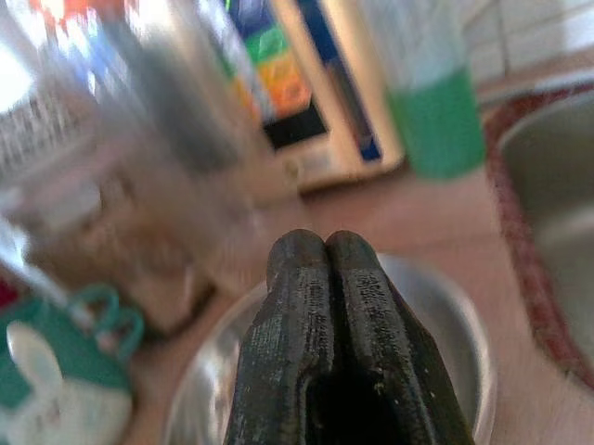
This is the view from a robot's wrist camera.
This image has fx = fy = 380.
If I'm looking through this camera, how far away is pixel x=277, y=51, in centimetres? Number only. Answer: 27.2
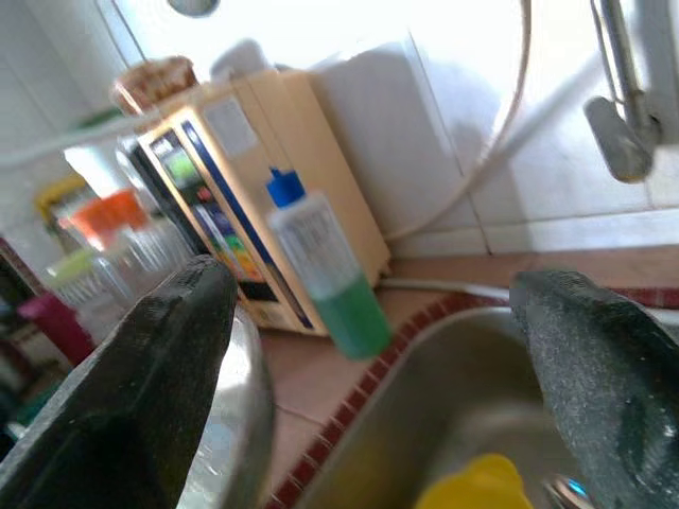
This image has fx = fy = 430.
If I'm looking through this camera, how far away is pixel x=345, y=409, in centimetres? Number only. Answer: 38.4
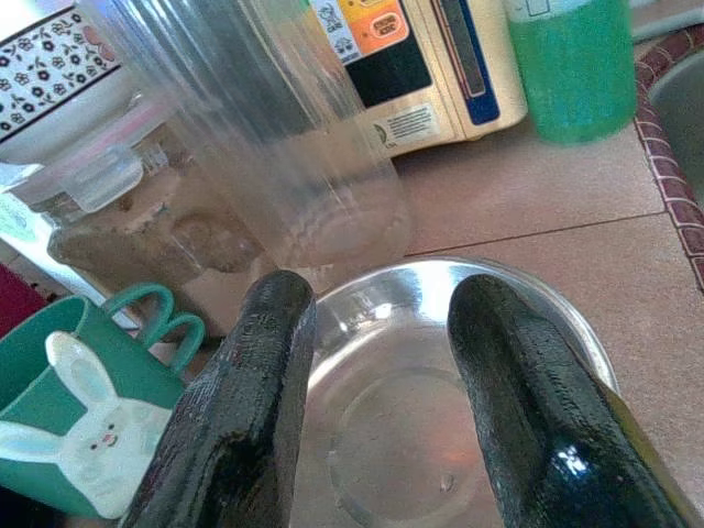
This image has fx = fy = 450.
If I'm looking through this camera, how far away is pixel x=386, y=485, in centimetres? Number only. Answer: 16.8
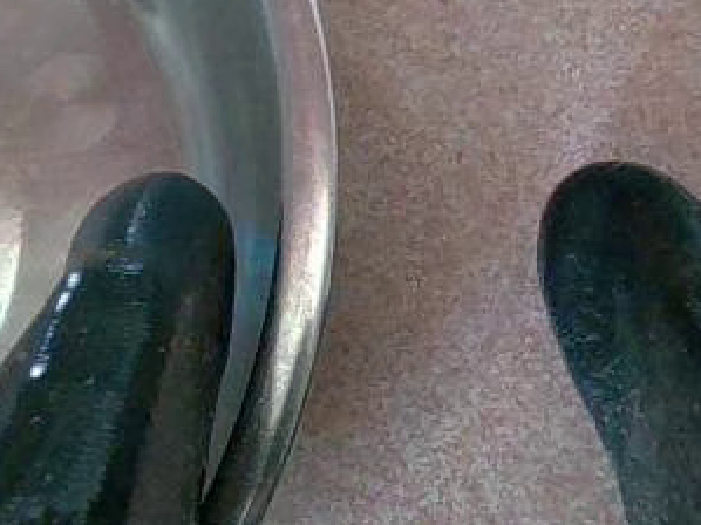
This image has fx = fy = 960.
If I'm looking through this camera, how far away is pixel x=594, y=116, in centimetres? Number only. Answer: 11.7
